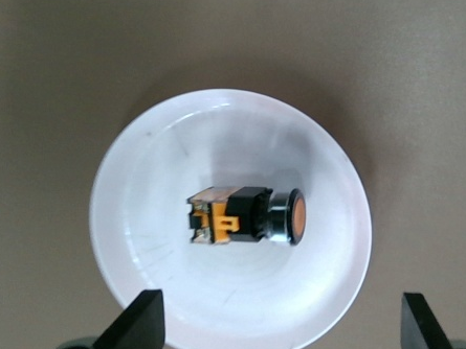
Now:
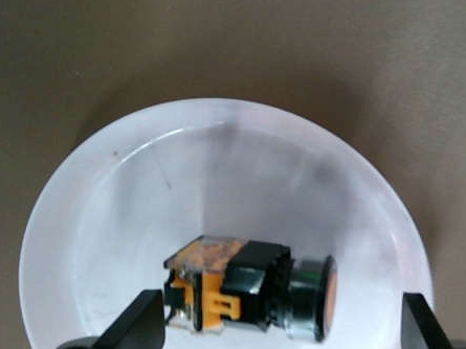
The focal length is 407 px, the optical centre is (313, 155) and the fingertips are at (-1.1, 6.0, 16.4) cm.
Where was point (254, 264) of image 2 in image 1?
[246, 197]
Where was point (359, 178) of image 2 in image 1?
[315, 138]
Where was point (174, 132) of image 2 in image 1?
[188, 115]
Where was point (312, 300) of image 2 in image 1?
[283, 215]
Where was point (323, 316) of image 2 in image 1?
[291, 225]
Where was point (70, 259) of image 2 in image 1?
[122, 212]
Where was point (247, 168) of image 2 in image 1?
[239, 137]
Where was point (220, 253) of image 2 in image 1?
[224, 193]
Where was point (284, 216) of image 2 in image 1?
[266, 168]
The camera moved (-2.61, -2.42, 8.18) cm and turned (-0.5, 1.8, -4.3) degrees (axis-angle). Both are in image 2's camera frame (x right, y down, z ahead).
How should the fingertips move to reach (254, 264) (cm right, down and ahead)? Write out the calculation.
Same point in image 1: (246, 197)
Lens distortion: small
With the camera's turn undone = (246, 197) rotated by (0.5, -1.8, 4.3) degrees = (230, 188)
Disparity in y = 188 - 264 = -76 px
Pixels from centre = 188 - 155 = 33 px
Depth = (focal length * move down - pixels from centre * move ahead) / disparity = (407 * (-2.42) - 33 * 8.18) / (-76) = (-984.94 - 269.94) / (-76) = -1254.88 / (-76) = 16.5 cm
Right of the camera = (x - centre x) * depth / focal length = (254 - 313) * 16.5 / 407 = -2.4 cm
Down from the camera = (y - centre y) * depth / focal length = (264 - 155) * 16.5 / 407 = 4.4 cm
From the fingertips = (right, down, depth) - fingertips = (-2.4, 4.4, 16.5) - (-1.1, 6.0, 16.4) = (-1.3, -1.6, 0.1) cm
Between the fingers? maybe
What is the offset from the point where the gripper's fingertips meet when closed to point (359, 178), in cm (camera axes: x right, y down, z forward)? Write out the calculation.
Same point in image 1: (315, 138)
Lens distortion: small
With the camera's turn undone = (315, 138) rotated by (0.5, -1.8, 4.3) degrees = (304, 134)
Disparity in x = 304 - 359 = -55 px
Pixels from centre = 304 - 313 = -9 px
Depth = (focal length * move right - pixels from centre * move ahead) / disparity = (407 * (-2.61) - (-9) * 8.18) / (-55) = (-1062.27 - (-73.62)) / (-55) = -988.65 / (-55) = 18.0 cm
Right of the camera = (x - centre x) * depth / focal length = (359 - 313) * 18.0 / 407 = 2.0 cm
Down from the camera = (y - centre y) * depth / focal length = (178 - 155) * 18.0 / 407 = 1.0 cm
From the fingertips = (right, down, depth) - fingertips = (2.0, 1.0, 18.0) - (-1.1, 6.0, 16.4) = (3.1, -5.0, 1.6) cm
Between the fingers? no
